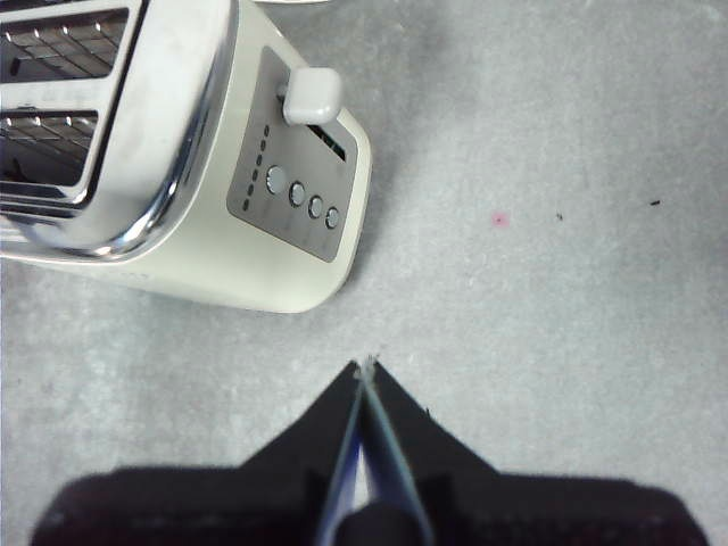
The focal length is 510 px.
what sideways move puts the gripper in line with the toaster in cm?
left 7.8 cm
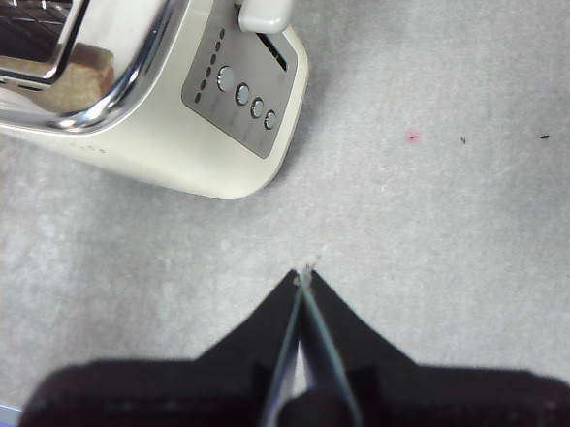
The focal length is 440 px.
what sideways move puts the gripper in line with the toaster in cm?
left 7.2 cm
